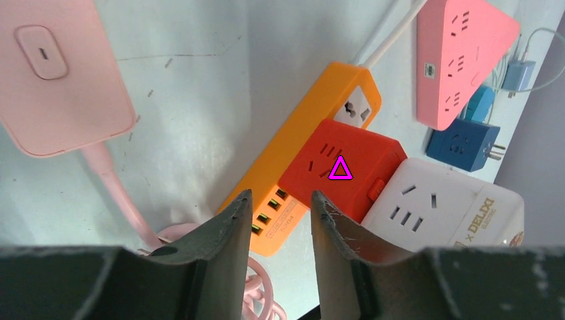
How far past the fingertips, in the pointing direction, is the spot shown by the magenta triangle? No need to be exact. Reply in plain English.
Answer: Around 1in to go.
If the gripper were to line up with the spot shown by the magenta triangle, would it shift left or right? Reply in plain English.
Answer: Right, judging by the image.
